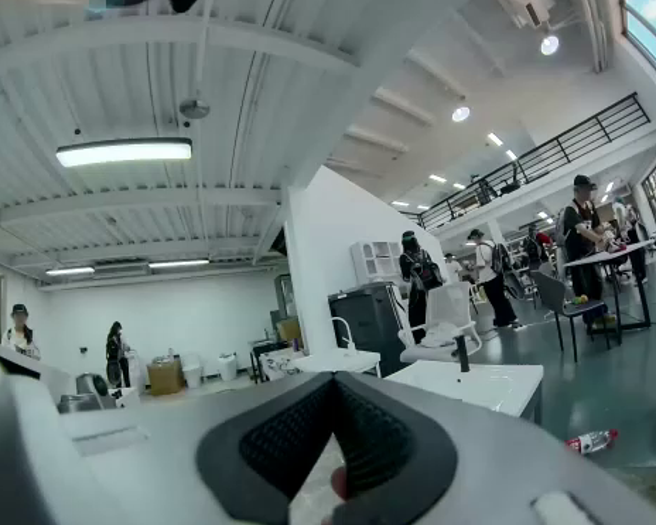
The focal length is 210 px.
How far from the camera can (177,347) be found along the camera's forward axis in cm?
408.0

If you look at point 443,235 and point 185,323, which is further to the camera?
point 443,235

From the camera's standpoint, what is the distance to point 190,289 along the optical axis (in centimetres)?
456.5

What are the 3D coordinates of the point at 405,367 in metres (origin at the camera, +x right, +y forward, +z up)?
(0.727, 1.826, -0.993)

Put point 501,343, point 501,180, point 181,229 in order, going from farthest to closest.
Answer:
point 501,180
point 181,229
point 501,343

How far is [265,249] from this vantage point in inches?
165.95

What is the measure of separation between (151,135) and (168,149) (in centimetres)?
40.8

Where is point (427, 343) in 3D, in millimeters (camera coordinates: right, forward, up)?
(751, 1459, -610)

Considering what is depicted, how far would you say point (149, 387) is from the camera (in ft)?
10.82

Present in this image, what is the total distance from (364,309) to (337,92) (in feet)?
5.91

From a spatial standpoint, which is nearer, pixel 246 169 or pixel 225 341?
pixel 246 169

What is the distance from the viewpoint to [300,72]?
1253mm

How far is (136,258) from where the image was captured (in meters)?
3.58

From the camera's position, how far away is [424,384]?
0.88 m

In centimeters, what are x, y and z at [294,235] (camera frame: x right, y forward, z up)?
(-35.2, 223.8, 28.5)

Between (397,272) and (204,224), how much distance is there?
326.8 cm

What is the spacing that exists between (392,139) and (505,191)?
3905mm

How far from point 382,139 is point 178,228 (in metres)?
6.25

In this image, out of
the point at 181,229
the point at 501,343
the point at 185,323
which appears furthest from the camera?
the point at 185,323

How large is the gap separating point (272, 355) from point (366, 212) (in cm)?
305.1

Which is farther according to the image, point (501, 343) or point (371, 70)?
point (501, 343)

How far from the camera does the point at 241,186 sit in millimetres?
2501

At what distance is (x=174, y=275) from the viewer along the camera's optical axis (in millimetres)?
4406
